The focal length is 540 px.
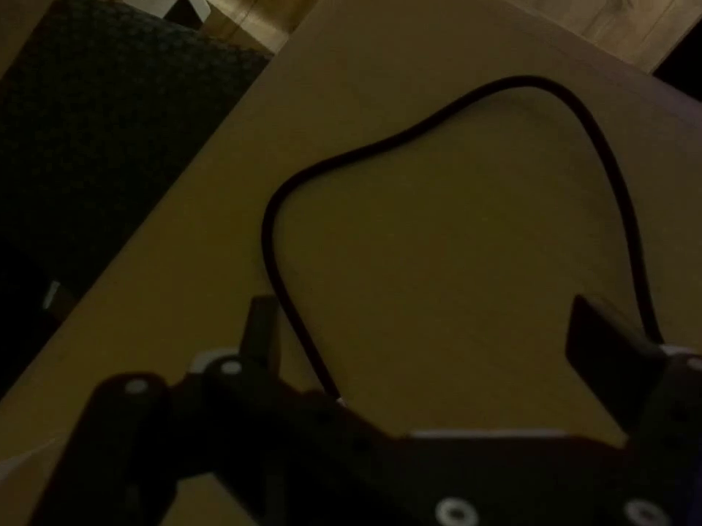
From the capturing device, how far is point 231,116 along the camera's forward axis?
394 millimetres

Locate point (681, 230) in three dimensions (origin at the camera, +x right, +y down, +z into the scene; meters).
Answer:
(0.209, -0.021, 0.351)

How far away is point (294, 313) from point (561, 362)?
0.566 ft

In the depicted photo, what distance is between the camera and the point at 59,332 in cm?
37.3

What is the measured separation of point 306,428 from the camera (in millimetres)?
88

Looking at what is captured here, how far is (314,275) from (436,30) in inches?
7.79

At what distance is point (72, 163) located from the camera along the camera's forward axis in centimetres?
71.7

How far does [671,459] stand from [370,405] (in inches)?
10.81

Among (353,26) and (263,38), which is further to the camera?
(263,38)

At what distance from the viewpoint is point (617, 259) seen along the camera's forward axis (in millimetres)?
350

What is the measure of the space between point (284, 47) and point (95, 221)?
43.0 cm

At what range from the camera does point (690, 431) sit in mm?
91

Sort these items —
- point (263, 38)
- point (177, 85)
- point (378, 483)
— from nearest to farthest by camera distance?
point (378, 483) < point (177, 85) < point (263, 38)

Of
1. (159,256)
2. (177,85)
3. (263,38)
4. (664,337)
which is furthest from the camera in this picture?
(263,38)

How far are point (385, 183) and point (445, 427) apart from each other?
16.6 cm

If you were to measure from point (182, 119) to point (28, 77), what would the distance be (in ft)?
0.833

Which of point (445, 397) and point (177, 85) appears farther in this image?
point (177, 85)

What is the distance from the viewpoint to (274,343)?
0.133 metres

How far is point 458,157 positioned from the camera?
1.216ft

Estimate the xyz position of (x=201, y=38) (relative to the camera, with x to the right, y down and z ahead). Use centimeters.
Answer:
(-21.2, -31.9, 75.3)

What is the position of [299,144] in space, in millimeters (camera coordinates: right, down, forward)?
(-37, -85, 383)

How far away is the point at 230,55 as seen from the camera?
73.6 centimetres

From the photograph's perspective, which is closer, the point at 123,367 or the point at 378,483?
the point at 378,483
